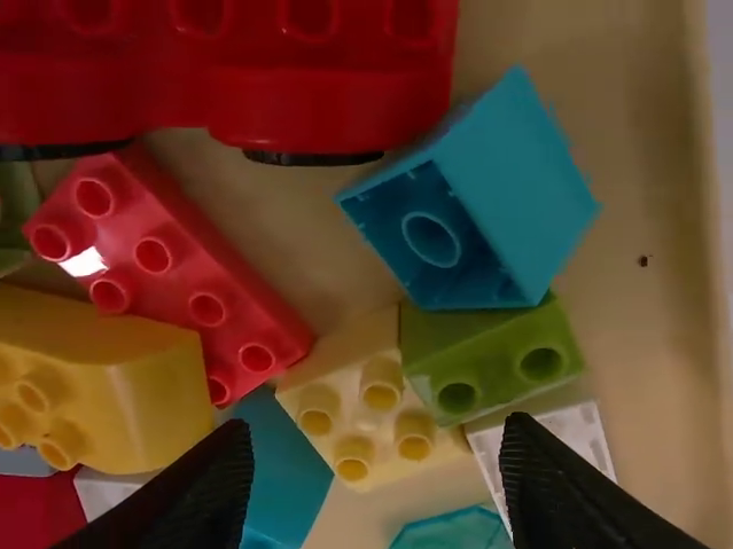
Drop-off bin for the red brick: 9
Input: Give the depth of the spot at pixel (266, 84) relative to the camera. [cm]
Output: 6.7 cm
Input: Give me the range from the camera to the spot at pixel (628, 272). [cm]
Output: 10.5 cm
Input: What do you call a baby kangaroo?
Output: A joey
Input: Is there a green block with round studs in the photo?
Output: Yes, there is a green block with round studs.
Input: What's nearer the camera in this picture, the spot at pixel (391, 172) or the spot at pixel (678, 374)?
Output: the spot at pixel (391, 172)
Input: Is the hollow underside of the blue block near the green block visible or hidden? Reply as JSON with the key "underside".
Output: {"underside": "visible"}
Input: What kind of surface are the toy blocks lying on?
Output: They are lying on a plain beige or tan surface.
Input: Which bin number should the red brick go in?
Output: The red brick should go in bin 9.
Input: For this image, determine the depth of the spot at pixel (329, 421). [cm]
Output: 10.2 cm
